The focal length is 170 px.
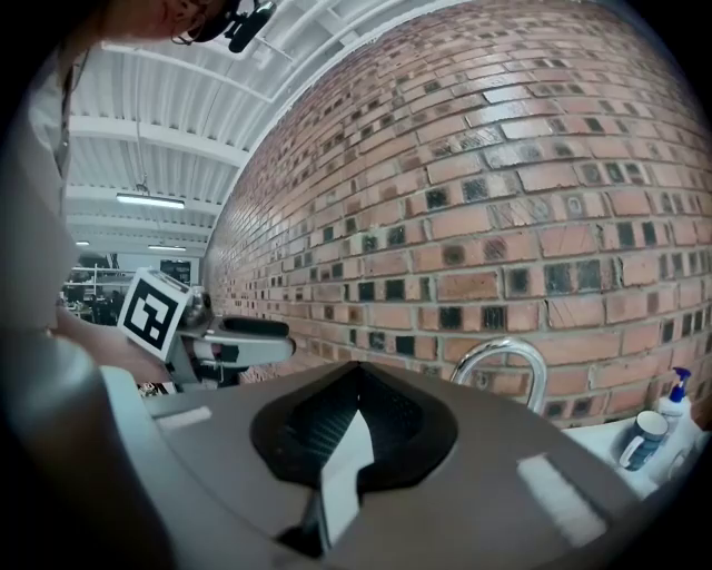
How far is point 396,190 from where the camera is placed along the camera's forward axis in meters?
0.365

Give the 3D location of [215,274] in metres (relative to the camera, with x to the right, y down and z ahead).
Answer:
(-2.396, -0.123, 2.328)

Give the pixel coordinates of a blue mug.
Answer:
[644, 440]

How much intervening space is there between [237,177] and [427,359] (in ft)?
8.943

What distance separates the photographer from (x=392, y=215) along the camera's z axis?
1.227 ft

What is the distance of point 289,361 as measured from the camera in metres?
0.665

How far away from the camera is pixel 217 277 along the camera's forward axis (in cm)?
214.1

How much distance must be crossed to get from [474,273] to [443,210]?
13.7 cm

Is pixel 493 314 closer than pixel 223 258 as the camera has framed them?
Yes

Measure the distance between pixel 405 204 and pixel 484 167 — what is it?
0.602ft

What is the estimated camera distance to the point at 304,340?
0.591 meters

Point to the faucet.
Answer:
(539,373)

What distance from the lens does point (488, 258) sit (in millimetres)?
253

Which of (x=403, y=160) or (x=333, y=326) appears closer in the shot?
(x=403, y=160)

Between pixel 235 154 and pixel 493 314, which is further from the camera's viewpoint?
pixel 235 154

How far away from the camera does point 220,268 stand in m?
1.904

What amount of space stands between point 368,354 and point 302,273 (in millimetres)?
369

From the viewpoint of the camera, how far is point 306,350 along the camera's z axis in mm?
582

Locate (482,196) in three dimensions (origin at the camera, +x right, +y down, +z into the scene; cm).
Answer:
(23.5, -16.1, 25.4)
